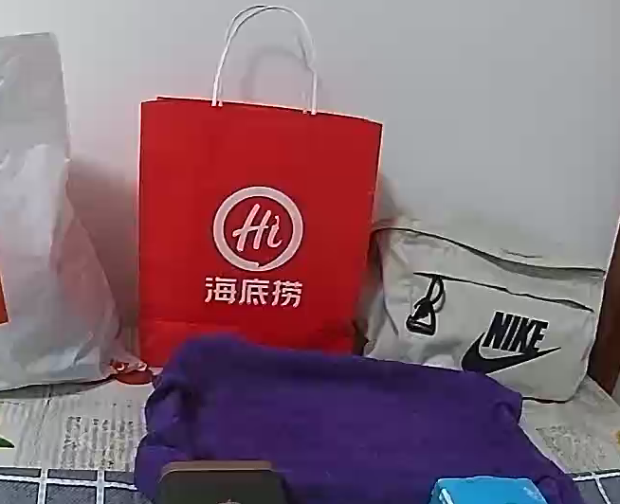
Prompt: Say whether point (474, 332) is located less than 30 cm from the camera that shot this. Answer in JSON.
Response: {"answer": false}

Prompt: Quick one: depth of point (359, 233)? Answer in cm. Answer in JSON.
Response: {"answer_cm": 57.8}

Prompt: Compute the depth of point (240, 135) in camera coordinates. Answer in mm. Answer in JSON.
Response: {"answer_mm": 528}

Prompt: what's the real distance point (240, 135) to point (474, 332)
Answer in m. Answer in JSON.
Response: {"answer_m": 0.317}

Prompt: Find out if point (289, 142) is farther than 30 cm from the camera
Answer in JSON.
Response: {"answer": true}

